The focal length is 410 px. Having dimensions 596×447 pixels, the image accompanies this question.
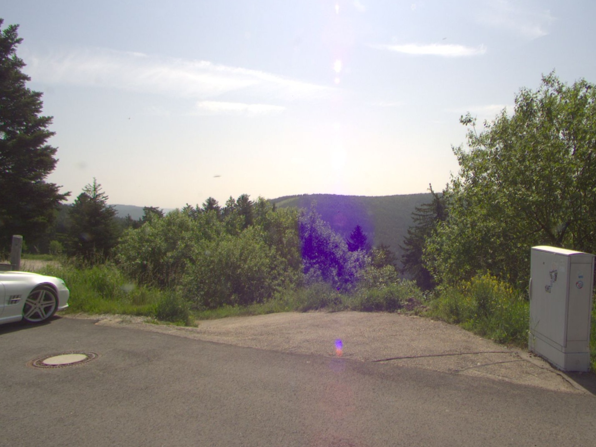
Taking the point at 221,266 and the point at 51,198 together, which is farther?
the point at 51,198

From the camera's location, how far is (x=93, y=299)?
8930 millimetres

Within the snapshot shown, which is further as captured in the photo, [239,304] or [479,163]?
[239,304]

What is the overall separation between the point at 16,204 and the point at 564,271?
19452mm

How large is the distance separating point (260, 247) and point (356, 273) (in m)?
6.08

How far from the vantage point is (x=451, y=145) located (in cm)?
1317

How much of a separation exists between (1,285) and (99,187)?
25.8 meters

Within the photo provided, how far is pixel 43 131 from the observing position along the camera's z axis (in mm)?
18105

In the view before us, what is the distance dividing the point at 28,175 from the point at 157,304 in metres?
13.1

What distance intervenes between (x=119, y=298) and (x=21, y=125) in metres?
14.5

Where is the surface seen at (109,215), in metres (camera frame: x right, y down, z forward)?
(-13.33, -0.54, 30.46)

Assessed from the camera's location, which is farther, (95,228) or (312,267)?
(95,228)

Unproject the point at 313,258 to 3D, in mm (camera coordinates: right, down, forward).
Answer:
(718, 1538, 18769)

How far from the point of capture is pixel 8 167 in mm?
17675

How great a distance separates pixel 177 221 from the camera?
24626 mm

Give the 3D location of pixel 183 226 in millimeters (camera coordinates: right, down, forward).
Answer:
(-6685, 150, 24832)

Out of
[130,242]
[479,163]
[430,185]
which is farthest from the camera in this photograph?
[430,185]

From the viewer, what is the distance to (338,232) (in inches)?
813

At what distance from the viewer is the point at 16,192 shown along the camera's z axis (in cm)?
1802

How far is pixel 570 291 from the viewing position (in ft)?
14.2

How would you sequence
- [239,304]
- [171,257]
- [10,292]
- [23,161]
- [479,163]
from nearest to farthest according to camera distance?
[10,292] < [479,163] < [239,304] < [23,161] < [171,257]

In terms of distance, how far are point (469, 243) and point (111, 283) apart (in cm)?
936

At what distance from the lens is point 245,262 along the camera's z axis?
17.1 meters
